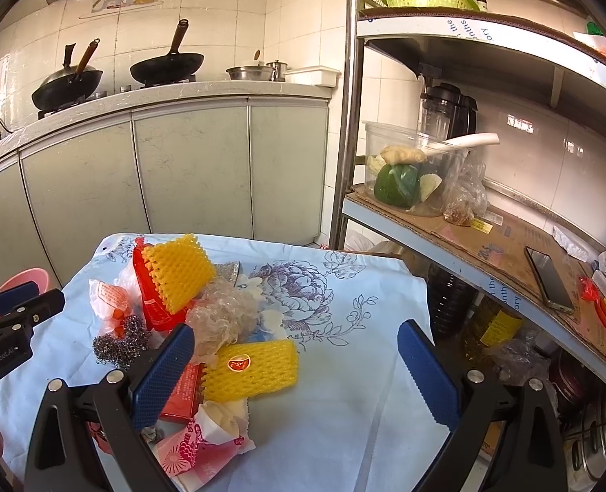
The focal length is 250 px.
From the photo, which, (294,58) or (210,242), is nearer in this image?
(210,242)

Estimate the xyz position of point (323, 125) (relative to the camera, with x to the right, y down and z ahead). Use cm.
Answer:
(9.3, -52.5, 100.2)

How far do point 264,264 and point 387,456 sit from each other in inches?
10.94

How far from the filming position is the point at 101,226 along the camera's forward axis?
602mm

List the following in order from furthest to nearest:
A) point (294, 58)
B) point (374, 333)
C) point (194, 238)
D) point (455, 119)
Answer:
1. point (294, 58)
2. point (455, 119)
3. point (374, 333)
4. point (194, 238)

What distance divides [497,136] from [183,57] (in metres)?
0.991

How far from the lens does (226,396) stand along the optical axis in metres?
0.162

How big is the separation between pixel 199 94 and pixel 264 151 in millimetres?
335

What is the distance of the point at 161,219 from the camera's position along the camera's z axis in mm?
742

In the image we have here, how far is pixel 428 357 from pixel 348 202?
0.473m

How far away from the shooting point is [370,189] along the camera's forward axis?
0.503 metres

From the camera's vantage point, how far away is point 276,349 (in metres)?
0.192

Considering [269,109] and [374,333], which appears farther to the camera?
[269,109]

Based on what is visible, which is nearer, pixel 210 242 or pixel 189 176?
pixel 210 242

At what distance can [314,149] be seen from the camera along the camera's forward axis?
3.391ft

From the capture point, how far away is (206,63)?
1012 mm

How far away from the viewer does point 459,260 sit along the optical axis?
1.186 ft

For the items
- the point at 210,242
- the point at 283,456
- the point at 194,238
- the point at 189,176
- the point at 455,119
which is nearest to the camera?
the point at 283,456

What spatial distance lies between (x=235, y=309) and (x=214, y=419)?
110 mm

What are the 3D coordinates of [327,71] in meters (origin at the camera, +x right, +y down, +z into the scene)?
(0.100, -0.690, 0.819)

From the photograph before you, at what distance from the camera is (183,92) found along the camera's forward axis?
1.934ft

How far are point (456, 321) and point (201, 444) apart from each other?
752 millimetres

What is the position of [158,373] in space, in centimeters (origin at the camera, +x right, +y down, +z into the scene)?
(-5.2, 4.7, 7.2)
